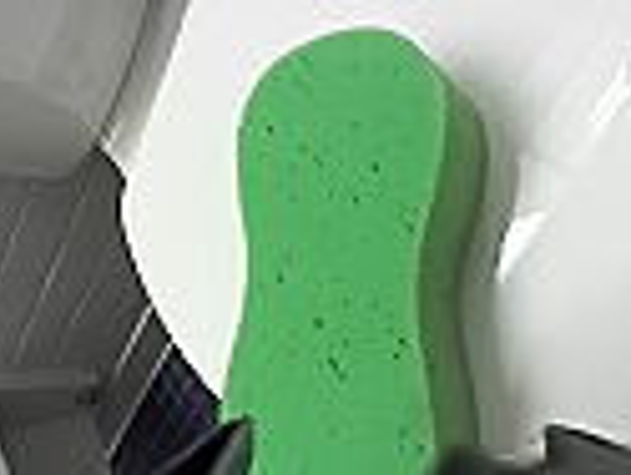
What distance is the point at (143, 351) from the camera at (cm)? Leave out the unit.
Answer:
109.7
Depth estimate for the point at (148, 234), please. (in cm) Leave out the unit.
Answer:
41.3
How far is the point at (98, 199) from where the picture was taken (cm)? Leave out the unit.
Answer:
79.0
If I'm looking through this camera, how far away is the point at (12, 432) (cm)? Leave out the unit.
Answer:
90.4
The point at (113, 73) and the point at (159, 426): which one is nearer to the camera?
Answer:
point at (113, 73)
